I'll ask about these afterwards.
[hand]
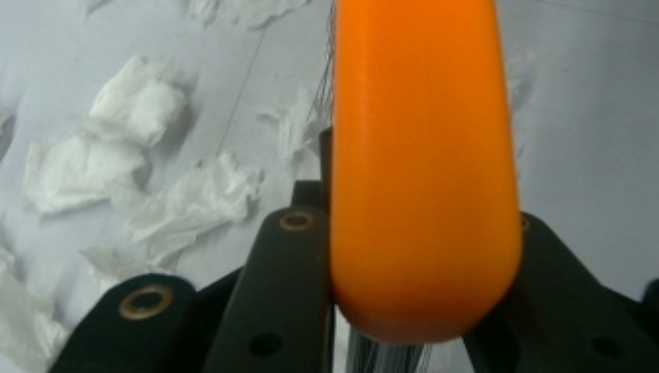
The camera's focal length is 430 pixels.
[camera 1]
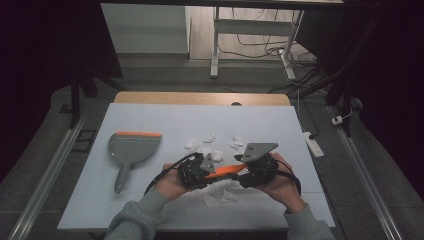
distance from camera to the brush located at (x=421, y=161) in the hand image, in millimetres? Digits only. 62
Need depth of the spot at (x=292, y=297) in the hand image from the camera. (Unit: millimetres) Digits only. 64
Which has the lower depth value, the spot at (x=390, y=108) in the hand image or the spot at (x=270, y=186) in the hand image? spot at (x=390, y=108) in the hand image
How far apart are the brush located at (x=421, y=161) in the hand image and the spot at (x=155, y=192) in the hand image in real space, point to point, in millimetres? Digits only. 153
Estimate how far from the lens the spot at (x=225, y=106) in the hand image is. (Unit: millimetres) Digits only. 196
